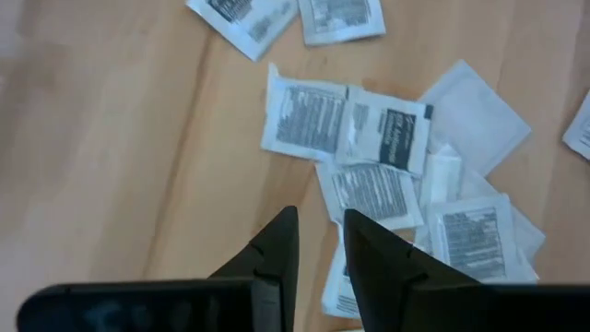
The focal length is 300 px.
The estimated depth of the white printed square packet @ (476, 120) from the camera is 19.1 centimeters.
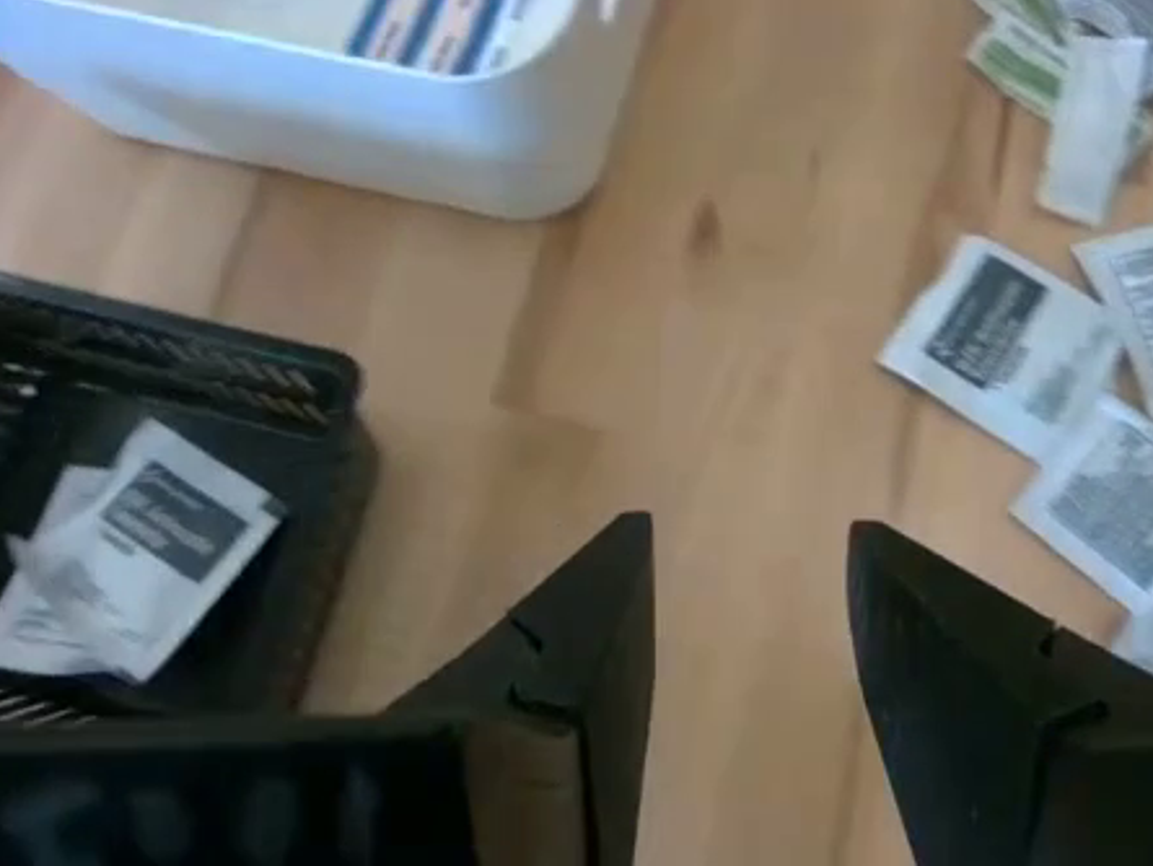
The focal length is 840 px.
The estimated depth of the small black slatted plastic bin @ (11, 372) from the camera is 24.6 centimeters.
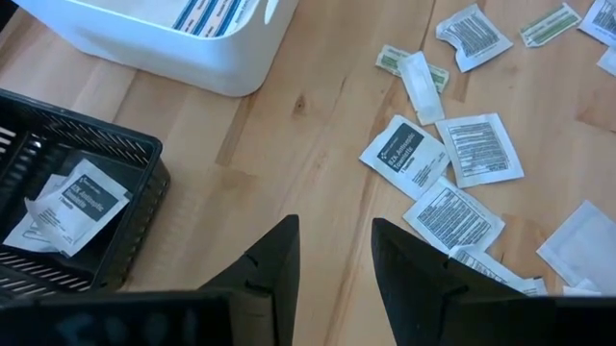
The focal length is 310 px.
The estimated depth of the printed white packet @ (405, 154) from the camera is 23.9 centimeters.
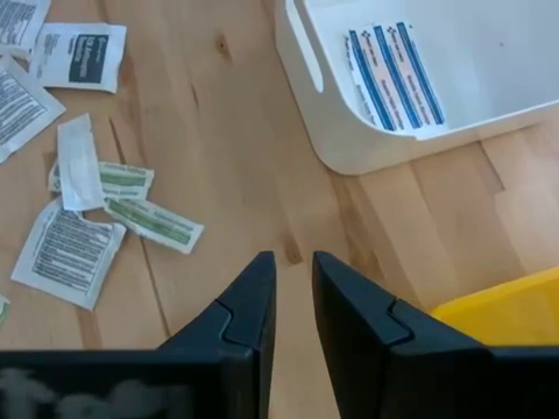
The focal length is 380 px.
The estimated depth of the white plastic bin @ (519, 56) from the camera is 26.8 centimeters.
